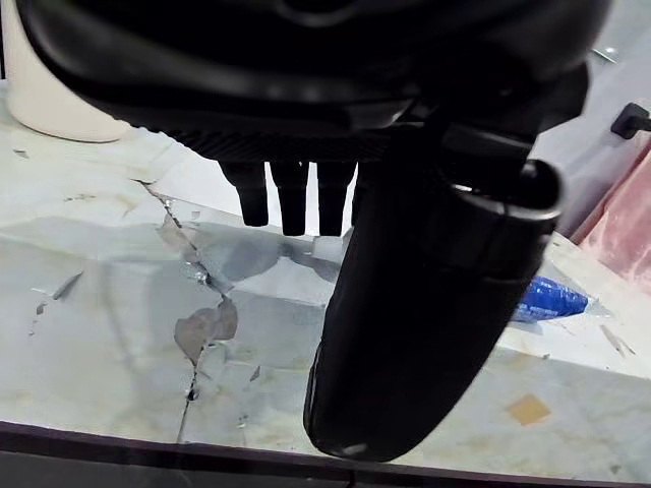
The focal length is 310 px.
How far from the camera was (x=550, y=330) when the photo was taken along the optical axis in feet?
0.747

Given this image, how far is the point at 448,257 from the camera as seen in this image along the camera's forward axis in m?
0.041

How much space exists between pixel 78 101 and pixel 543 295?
0.348 meters

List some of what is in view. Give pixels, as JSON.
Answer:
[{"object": "tube", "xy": [545, 300]}]

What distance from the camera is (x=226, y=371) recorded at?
7.17 inches

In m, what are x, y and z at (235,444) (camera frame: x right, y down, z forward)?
(-0.075, 0.133, 0.221)

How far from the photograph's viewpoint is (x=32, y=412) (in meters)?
0.187

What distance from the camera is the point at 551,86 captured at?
45 millimetres

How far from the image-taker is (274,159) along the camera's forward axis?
7.5 cm

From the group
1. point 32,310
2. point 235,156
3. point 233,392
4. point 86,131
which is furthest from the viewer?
point 86,131

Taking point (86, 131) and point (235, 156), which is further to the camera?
point (86, 131)

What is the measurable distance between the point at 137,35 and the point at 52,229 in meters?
0.161

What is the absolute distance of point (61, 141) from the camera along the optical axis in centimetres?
23.2

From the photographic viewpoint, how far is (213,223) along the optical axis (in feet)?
0.662

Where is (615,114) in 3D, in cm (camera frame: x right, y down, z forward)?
(56.5, -29.8, 62.7)

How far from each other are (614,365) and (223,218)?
0.293 m

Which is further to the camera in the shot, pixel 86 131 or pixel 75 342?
pixel 86 131

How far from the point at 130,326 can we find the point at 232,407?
8.1 cm
